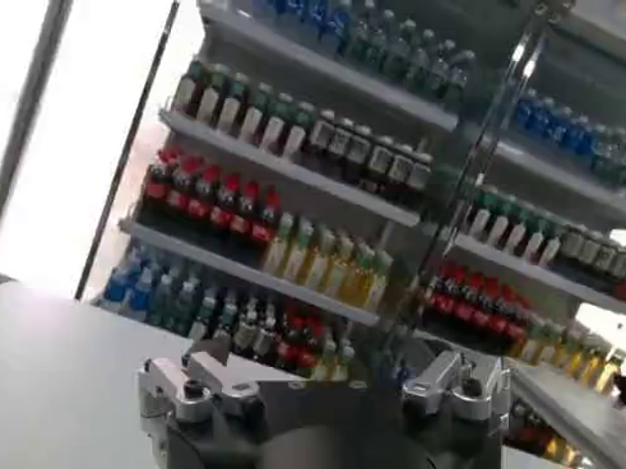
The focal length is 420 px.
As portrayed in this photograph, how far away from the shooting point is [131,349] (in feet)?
1.655

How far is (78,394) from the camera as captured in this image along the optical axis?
39.4 centimetres

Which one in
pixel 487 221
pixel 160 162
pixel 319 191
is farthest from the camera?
pixel 319 191

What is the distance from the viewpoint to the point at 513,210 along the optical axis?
1493mm

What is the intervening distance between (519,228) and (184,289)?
115.7 cm

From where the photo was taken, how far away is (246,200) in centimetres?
133.5

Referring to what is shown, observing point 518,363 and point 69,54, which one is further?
point 69,54

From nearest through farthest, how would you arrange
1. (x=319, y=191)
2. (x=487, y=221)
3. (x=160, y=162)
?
(x=160, y=162) < (x=487, y=221) < (x=319, y=191)

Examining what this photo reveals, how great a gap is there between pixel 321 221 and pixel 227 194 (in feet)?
1.637

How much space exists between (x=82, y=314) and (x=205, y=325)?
83.1 cm

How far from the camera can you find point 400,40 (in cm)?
137.3

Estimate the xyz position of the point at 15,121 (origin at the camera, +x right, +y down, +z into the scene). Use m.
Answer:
(-1.262, -0.479, 1.723)

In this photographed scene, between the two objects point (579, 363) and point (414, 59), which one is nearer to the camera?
point (414, 59)

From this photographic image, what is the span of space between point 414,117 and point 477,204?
368 mm

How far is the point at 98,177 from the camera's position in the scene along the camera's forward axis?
6.018 ft

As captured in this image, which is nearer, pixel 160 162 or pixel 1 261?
pixel 160 162

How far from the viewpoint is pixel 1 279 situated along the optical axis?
1828 millimetres

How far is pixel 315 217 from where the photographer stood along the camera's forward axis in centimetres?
169.9

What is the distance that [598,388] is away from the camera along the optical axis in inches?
61.70

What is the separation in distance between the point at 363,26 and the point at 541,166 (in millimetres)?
750

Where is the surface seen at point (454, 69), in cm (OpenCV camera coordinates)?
(47.0, -54.9, 142.4)

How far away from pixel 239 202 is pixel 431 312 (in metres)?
0.764

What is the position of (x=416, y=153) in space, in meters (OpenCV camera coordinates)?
(0.344, -0.270, 1.428)
